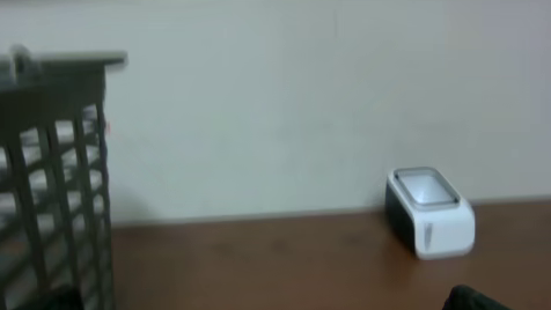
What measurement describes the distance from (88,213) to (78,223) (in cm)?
1.9

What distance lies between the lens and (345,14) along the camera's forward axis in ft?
1.852

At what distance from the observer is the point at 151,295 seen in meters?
0.438

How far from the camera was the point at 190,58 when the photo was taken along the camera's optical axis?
0.560 metres

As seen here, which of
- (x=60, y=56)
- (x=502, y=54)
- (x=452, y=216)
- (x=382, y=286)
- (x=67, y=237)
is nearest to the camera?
(x=67, y=237)

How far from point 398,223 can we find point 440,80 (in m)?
0.240

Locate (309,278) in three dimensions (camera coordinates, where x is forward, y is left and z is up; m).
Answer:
(0.466, -0.042, -0.155)

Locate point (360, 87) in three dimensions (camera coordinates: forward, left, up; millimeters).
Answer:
(596, -132, 105)

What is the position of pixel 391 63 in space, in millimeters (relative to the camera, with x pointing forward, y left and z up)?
(590, -178, 140)

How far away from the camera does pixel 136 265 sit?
499 millimetres

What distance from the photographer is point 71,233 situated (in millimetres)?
246

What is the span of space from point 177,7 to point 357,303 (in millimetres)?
460

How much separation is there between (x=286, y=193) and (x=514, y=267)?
1.096 ft

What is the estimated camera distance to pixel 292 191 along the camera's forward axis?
0.632m

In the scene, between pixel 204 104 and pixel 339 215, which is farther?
pixel 339 215

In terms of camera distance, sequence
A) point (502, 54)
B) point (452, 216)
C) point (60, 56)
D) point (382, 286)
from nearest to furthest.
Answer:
point (382, 286), point (452, 216), point (60, 56), point (502, 54)

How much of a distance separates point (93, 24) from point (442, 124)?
1.833 ft

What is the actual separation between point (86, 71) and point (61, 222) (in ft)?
0.342

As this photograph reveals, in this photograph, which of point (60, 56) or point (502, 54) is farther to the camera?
point (502, 54)

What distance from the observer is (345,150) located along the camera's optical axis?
24.47 inches

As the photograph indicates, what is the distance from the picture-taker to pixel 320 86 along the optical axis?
589 millimetres

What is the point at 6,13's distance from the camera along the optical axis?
52.3cm

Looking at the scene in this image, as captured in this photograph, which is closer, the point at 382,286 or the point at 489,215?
the point at 382,286
